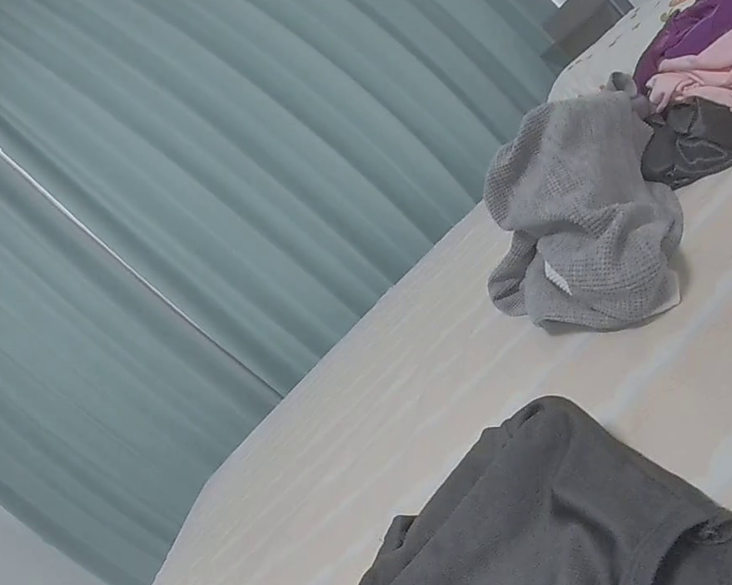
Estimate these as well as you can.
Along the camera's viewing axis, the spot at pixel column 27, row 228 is 5.0 feet out.
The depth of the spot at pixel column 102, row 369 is 5.3 feet.
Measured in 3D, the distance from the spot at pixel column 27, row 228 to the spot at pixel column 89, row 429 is 2.9 feet.
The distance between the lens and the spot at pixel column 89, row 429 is 5.4 feet.
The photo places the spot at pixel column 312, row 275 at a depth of 5.1 feet.
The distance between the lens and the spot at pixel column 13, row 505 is 5.7 feet.
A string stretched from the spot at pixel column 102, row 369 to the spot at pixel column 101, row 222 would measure 1.9 feet.
